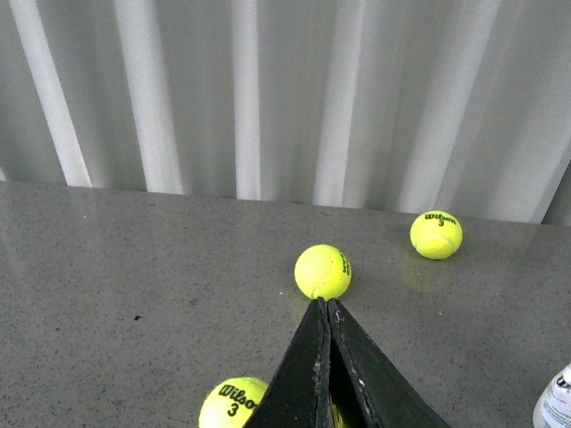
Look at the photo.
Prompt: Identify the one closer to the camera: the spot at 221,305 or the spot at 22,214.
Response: The spot at 221,305.

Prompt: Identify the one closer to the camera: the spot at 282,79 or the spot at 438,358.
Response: The spot at 438,358.

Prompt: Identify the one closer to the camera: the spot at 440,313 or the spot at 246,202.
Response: The spot at 440,313.

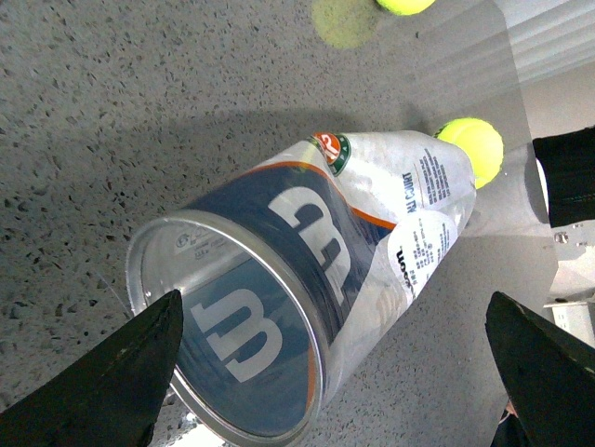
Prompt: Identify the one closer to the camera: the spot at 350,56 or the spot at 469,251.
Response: The spot at 350,56.

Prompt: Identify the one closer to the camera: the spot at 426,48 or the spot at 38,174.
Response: The spot at 38,174.

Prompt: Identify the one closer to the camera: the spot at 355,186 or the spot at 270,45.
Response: The spot at 355,186.

